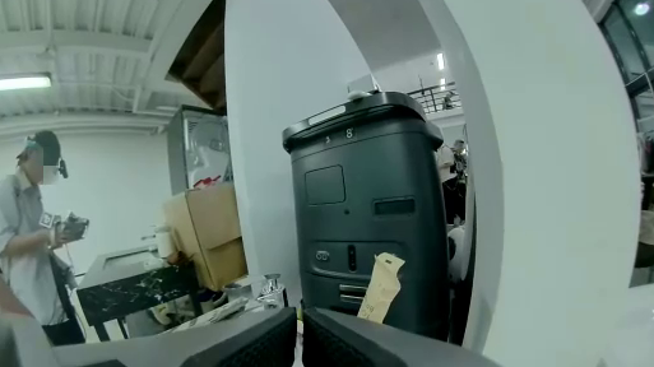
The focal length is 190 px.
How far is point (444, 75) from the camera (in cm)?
401.1
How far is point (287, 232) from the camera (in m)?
0.964
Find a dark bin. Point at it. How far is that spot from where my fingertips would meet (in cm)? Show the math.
Where the fingertips would meet: at (289, 300), depth ≈ 10.7 cm
Dark bin: at (371, 213), depth ≈ 56.0 cm
Ahead = object depth − fingertip depth = 56.0 − 10.7 = 45.3 cm
Right of the fingertips ≈ 21.8 cm
Down from the fingertips ≈ -4.3 cm
Straight-line distance = √(ahead² + right² + down²) = √(45.3² + 21.8² + (-4.3)²) = 50.5 cm
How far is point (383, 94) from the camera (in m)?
0.455
